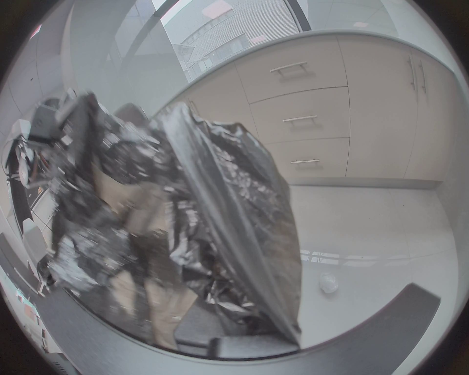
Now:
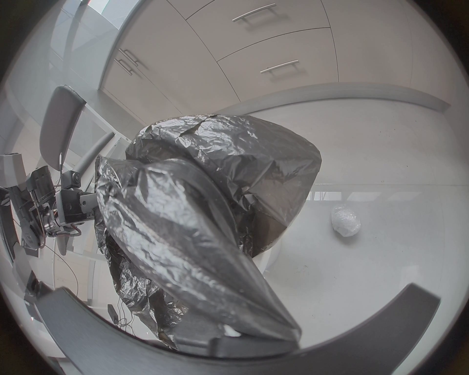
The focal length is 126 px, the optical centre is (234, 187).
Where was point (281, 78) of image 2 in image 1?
[303, 168]
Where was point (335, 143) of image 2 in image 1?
[332, 226]
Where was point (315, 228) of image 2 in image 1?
[308, 285]
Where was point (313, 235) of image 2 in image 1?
[305, 290]
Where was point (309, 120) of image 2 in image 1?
[317, 203]
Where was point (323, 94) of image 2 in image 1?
[332, 182]
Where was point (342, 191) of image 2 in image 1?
[331, 262]
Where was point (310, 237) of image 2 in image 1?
[303, 291]
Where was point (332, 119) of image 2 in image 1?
[334, 206]
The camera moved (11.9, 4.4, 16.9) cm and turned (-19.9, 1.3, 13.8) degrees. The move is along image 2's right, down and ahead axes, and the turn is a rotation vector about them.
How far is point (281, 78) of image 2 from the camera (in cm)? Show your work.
In image 1: (303, 168)
Lens distortion: too large to triangulate
Depth ≈ 39.8 cm
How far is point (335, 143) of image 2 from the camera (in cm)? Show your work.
In image 1: (332, 226)
Lens distortion: too large to triangulate
Depth ≈ 35.3 cm
